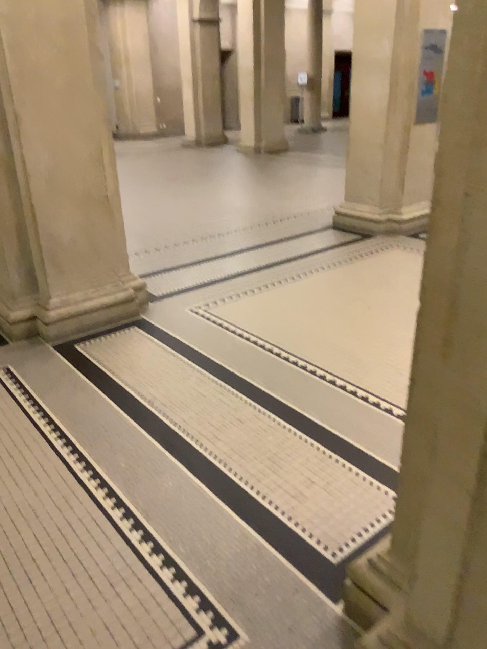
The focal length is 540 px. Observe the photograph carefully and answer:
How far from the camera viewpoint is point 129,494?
235 cm

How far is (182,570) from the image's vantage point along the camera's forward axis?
1963 mm

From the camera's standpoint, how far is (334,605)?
5.99ft

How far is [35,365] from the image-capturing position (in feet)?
11.5

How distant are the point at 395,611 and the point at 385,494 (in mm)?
810

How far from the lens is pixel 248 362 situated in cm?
343

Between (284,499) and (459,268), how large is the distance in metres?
1.55

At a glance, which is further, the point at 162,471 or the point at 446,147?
the point at 162,471

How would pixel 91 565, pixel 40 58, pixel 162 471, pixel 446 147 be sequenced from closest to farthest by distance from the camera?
pixel 446 147, pixel 91 565, pixel 162 471, pixel 40 58

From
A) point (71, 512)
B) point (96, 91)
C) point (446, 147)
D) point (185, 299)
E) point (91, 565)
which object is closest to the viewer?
point (446, 147)

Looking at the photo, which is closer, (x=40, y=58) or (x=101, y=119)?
(x=40, y=58)

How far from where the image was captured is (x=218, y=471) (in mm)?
2475

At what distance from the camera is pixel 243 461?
254 centimetres

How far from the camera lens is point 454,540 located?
3.91 feet

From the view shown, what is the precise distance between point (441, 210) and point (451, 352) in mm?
339

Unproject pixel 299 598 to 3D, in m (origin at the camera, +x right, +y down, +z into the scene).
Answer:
(0.20, 0.97, 1.85)

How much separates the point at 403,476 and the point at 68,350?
2.69 meters

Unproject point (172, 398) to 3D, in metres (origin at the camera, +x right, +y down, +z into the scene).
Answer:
(-0.40, 0.46, 3.06)

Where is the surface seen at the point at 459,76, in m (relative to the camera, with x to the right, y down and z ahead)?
(0.43, -0.48, 1.06)

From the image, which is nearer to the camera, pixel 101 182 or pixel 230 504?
pixel 230 504

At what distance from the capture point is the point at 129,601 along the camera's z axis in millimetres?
1862

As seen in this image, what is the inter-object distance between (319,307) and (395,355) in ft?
2.96

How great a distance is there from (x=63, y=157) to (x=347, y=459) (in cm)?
262
